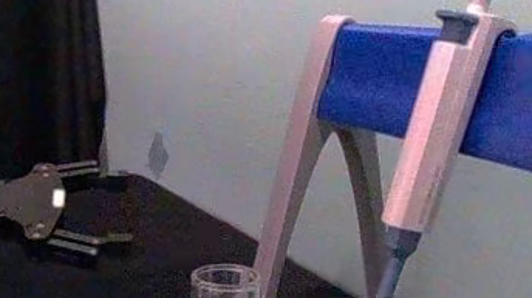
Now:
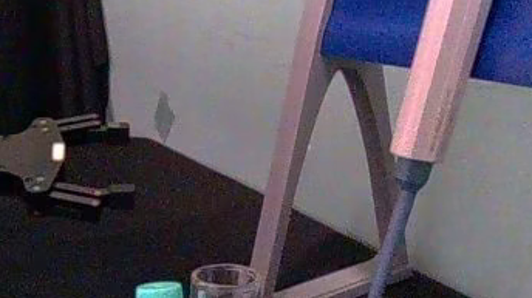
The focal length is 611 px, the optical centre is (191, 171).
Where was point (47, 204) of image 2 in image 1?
[45, 251]
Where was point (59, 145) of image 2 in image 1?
[59, 192]
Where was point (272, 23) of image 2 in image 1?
[269, 75]
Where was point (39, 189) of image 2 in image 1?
[39, 236]
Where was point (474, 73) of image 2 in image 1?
[462, 149]
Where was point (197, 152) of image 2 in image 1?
[190, 192]
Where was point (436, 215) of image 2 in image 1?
[424, 270]
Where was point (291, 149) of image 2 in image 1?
[286, 205]
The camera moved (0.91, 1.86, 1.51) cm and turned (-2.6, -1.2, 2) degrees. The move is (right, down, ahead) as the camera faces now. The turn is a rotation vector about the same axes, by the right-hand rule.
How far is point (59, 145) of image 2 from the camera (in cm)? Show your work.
Same point in image 1: (59, 192)
Lens distortion: small
Without the rotation = (59, 192) rotated by (2.6, 1.2, -2) degrees = (73, 169)
Shift in y = 169 - 145 = 24 px
Pixels from centre = 169 - 171 = -2 px
Depth = (focal length · move down - pixels from centre · move ahead) / shift = (611 · 1.86 - (-2) · 1.51) / 24 = (1136.46 - (-3.02)) / 24 = 1139.48 / 24 = 47.5 cm
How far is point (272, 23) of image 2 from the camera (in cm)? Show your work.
Same point in image 1: (269, 75)
Lens distortion: small
Without the rotation = (269, 75) rotated by (2.6, 1.2, -2) degrees = (279, 43)
Shift in y = 43 - 23 = 20 px
Pixels from centre = 43 - 171 = -128 px
Depth = (focal length · move down - pixels from centre · move ahead) / shift = (611 · 1.86 - (-128) · 1.51) / 20 = (1136.46 - (-193.28)) / 20 = 1329.74 / 20 = 66.5 cm
